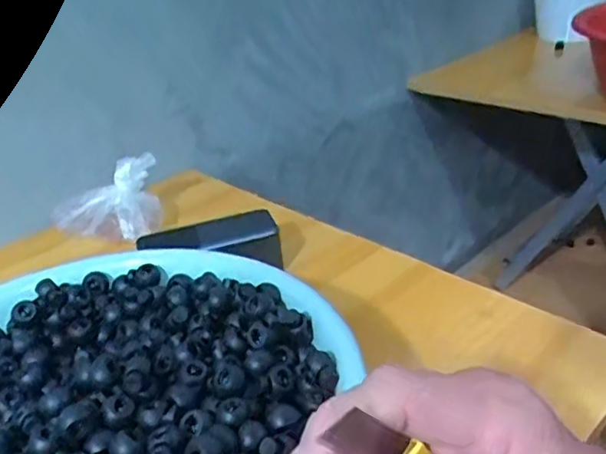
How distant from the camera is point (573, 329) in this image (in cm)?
42.8

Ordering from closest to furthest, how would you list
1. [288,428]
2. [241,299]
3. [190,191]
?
[288,428]
[241,299]
[190,191]

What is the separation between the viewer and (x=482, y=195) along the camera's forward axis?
104.6cm

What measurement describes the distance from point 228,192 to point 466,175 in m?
0.49

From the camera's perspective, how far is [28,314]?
14.82 inches

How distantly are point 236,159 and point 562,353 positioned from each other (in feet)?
1.54

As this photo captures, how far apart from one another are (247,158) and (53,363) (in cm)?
44.7

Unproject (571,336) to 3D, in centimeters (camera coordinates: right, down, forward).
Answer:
(19.1, 7.8, 42.6)

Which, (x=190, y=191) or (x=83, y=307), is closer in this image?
(x=83, y=307)

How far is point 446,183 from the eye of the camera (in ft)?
3.38

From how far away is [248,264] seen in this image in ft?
1.29

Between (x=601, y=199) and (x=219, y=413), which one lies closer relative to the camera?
(x=219, y=413)

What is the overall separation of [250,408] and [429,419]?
15.4 cm

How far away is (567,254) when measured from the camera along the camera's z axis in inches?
44.15

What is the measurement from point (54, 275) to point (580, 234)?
945 millimetres

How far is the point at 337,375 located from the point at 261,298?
2.83 inches

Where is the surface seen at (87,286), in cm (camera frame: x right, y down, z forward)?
(-14.4, 4.0, 40.1)

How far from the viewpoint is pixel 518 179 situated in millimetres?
979

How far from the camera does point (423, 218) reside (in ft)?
3.70

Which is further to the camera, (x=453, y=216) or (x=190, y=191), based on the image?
(x=453, y=216)

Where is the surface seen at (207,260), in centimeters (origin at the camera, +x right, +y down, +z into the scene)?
(-6.5, 2.3, 40.8)

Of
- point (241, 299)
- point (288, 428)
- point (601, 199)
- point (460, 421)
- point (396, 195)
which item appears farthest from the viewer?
point (396, 195)

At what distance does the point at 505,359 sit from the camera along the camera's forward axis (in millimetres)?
428
